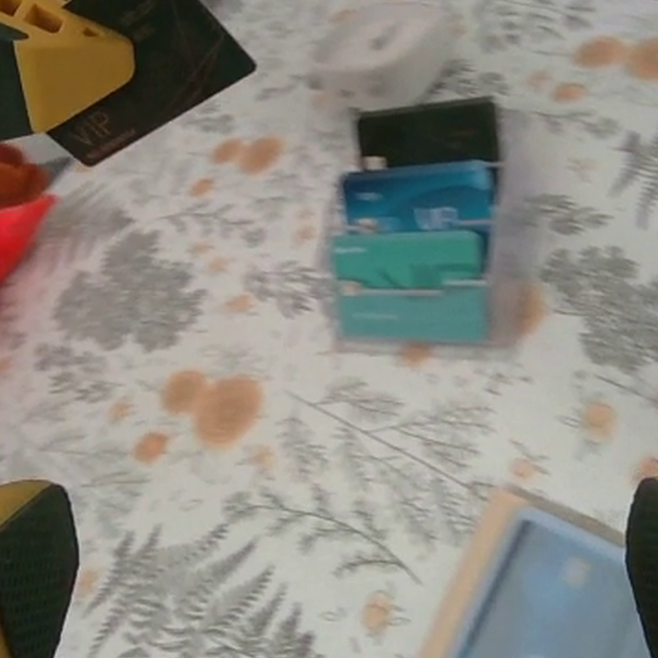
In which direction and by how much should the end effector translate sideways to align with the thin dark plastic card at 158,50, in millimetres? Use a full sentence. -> Compared with the fingertips, the thin dark plastic card at 158,50 sits off to the side by 64 millimeters to the left.
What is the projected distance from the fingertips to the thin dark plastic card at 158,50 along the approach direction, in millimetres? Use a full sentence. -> Along where the gripper points, the separation between its tips and the thin dark plastic card at 158,50 is 178 millimeters.
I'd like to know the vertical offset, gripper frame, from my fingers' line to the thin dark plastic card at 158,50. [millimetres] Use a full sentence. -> The TCP, moving up or down in the tool frame to center on the thin dark plastic card at 158,50, needs to go 25 millimeters up.
